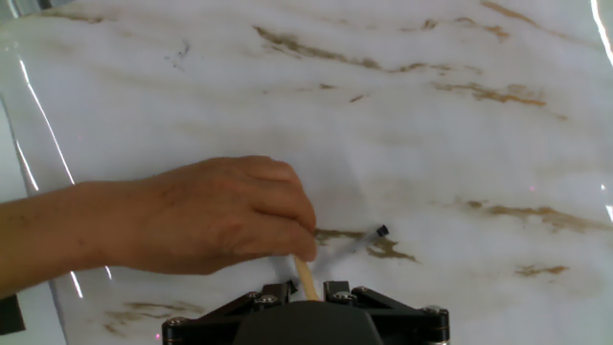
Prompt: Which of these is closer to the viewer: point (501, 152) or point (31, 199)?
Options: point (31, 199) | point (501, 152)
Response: point (31, 199)

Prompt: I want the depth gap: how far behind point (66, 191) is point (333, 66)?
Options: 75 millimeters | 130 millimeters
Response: 75 millimeters

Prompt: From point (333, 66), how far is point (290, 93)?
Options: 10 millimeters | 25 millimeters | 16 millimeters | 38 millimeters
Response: 38 millimeters

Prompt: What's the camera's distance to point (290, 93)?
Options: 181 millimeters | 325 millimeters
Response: 325 millimeters

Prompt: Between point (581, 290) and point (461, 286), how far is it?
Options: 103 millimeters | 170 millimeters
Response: 103 millimeters

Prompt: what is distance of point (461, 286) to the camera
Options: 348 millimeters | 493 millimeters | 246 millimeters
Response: 348 millimeters

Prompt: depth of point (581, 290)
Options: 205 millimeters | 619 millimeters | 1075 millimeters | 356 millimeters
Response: 356 millimeters

